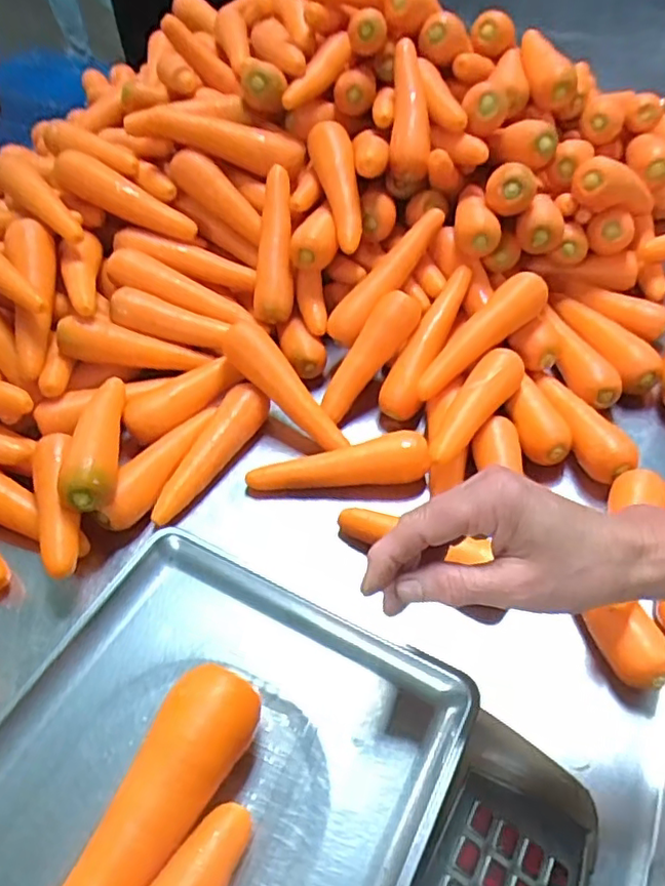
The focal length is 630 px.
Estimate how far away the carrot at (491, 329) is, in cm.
63.2
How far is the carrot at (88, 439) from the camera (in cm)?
57.5
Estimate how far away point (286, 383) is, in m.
0.609
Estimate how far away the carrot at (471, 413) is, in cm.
59.3
